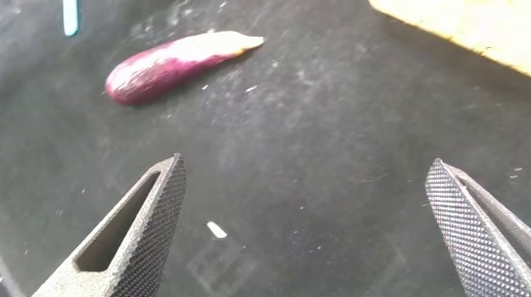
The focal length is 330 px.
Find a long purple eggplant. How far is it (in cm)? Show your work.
Location: (143, 78)
Edges: (109, 94), (235, 31)
Apparent size = √((235 − 109)² + (94 − 31)²) = 141 px
True size ≈ 15.1 cm
Depth = focal length × true size / apparent size = 330 × 15.1 / 141 = 35.3 cm
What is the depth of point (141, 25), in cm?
42.0
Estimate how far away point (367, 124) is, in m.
0.300
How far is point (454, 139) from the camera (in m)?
0.276
